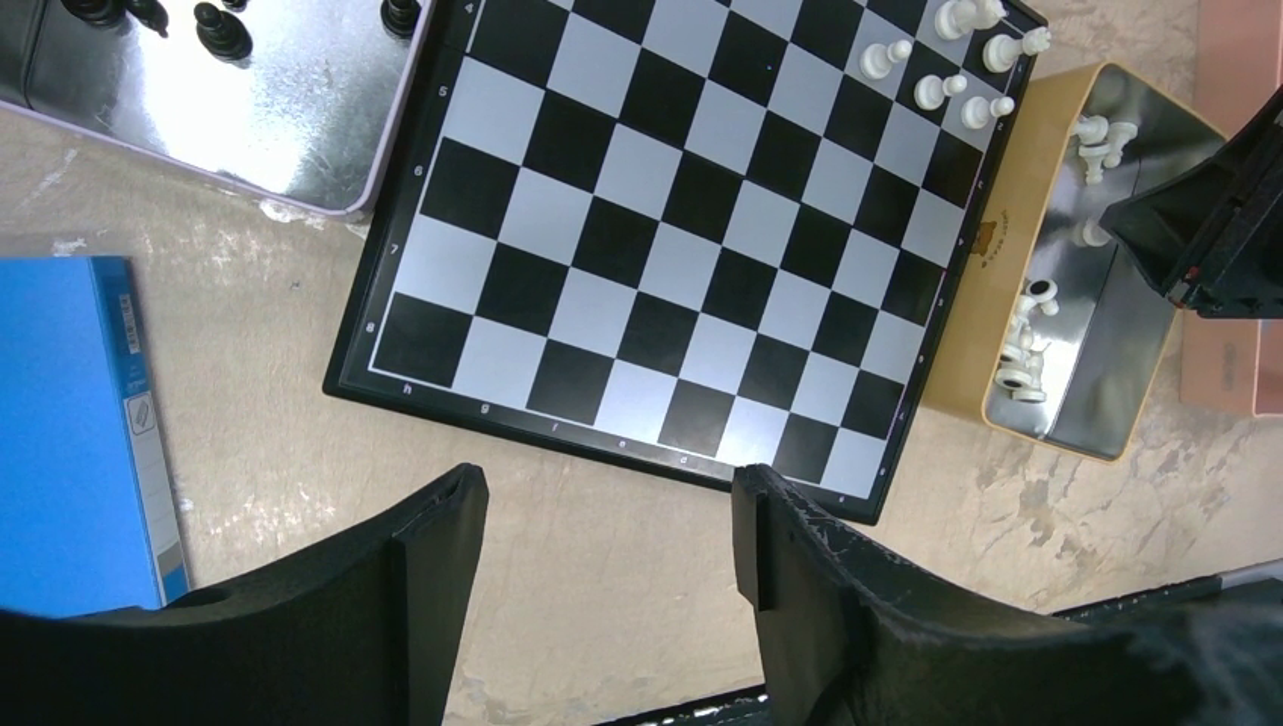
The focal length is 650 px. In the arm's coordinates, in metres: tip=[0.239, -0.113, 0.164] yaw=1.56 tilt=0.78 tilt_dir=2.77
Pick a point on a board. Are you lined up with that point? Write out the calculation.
Board: at (680, 210)
Where the gripper would land if lowered straight down: (524, 394)
Offset right in the picture ≈ 0.069 m
Offset up in the picture ≈ 0.079 m
Picture right, in the arm's axes = (cos(yaw), sin(yaw)) = (cos(1.56), sin(1.56)) = (0.011, 1.000)
Picture up, in the arm's axes = (-sin(yaw), cos(yaw)) = (-1.000, 0.011)
Move = offset right × picture right + offset up × picture up = 0.069 × (0.011, 1.000) + 0.079 × (-1.000, 0.011) = (-0.078, 0.070) m
Target = tip + move = (0.239, -0.113) + (-0.078, 0.070) = (0.161, -0.043) m
Length of the move = √((-0.078)² + 0.070²) = 0.105 m
Lined up (within 0.02 m)? 0.105 ≥ 0.02, so no
